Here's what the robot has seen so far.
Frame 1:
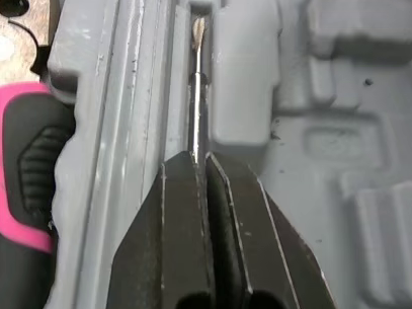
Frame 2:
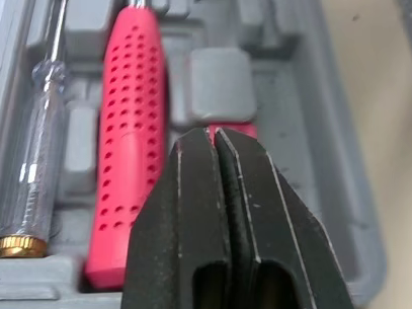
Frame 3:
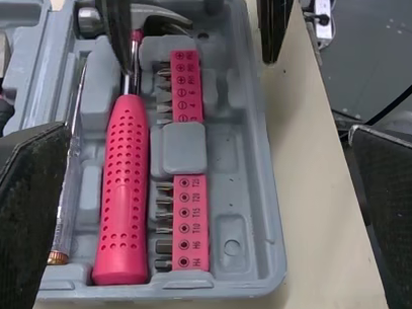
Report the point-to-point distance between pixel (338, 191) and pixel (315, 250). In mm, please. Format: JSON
{"value_mm": 39}

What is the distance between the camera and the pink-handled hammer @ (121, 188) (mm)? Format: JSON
{"value_mm": 191}

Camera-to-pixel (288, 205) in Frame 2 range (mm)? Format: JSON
{"value_mm": 67}

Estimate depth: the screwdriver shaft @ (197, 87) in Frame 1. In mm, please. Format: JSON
{"value_mm": 114}

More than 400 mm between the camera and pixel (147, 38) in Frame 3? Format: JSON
{"value": false}

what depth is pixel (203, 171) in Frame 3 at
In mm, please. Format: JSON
{"value_mm": 201}

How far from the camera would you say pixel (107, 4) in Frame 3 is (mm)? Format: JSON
{"value_mm": 197}

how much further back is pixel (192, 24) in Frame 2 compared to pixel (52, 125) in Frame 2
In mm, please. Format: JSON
{"value_mm": 41}

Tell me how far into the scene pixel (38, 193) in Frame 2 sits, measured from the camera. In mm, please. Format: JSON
{"value_mm": 112}

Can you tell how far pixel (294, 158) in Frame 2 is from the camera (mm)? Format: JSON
{"value_mm": 147}

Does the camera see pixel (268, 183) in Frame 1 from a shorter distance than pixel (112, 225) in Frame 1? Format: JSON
{"value": false}

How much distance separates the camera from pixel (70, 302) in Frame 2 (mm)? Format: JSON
{"value_mm": 94}

